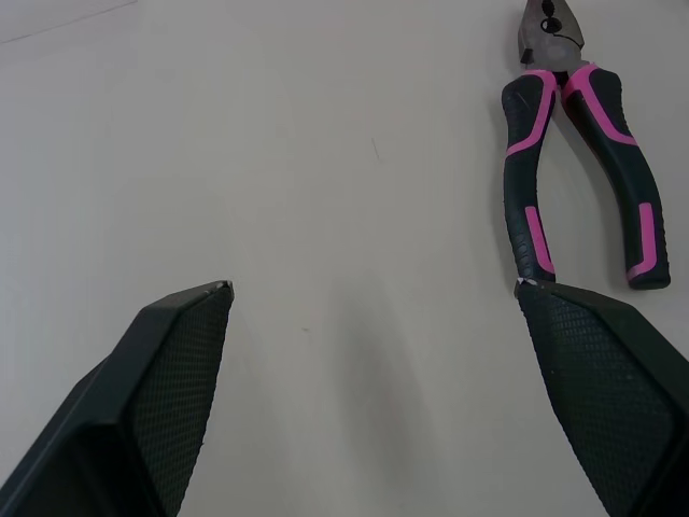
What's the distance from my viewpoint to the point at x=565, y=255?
The z-distance from the camera to the point at x=565, y=255 is 17.3cm.

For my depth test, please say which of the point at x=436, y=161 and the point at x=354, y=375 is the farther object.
Between the point at x=436, y=161 and the point at x=354, y=375, the object deeper in the scene is the point at x=436, y=161.

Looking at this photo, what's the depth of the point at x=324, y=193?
Along the camera's viewing axis, the point at x=324, y=193 is 20.2cm out.

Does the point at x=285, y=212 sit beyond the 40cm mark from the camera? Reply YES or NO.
NO

